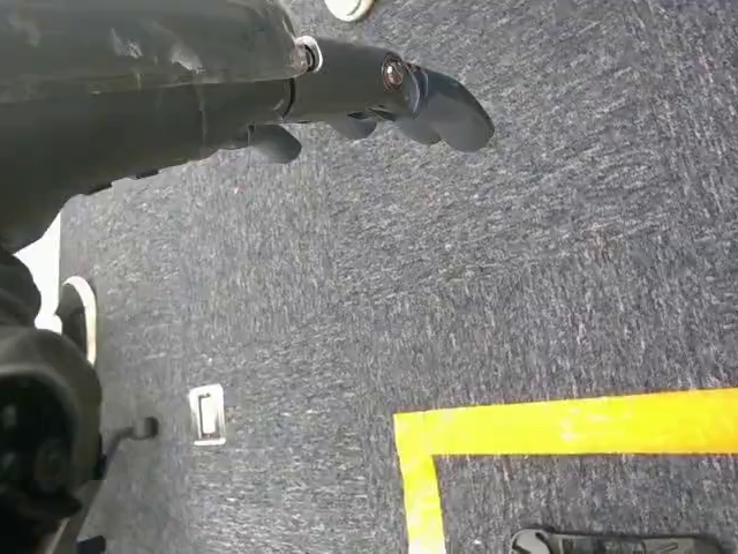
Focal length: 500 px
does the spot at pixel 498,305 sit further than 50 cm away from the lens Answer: Yes
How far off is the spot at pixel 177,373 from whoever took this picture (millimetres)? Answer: 1109 mm
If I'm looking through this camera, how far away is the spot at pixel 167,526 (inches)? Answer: 43.6 in
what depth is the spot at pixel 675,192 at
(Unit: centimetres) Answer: 50.6 cm
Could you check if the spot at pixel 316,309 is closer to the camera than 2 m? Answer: Yes
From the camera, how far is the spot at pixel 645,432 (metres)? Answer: 0.502 m
